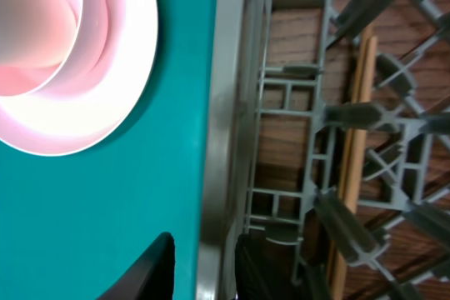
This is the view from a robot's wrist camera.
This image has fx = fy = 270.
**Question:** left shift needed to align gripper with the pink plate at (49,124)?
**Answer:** Yes

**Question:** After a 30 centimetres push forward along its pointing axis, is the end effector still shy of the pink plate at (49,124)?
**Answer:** No

